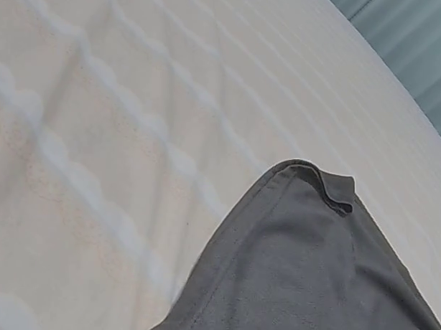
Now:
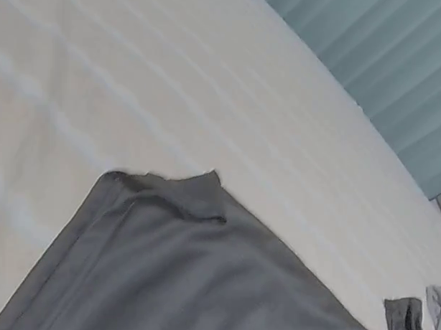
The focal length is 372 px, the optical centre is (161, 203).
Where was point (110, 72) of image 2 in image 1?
[258, 94]
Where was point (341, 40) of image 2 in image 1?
[436, 86]
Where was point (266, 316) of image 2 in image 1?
[378, 313]
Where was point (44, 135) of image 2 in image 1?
[219, 136]
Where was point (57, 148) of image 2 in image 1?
[229, 148]
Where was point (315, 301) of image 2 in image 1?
[415, 311]
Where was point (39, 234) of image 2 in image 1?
[222, 211]
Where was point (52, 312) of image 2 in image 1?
[234, 269]
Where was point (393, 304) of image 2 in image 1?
out of view
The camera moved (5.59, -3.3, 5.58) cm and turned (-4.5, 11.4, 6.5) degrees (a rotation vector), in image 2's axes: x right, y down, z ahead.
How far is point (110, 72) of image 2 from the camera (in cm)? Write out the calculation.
Match in image 1: (258, 94)
Lens distortion: too large to triangulate
Depth ≈ 31.4 cm
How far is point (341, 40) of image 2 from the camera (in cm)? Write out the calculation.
Match in image 1: (436, 86)
Lens distortion: too large to triangulate
Depth ≈ 134.3 cm
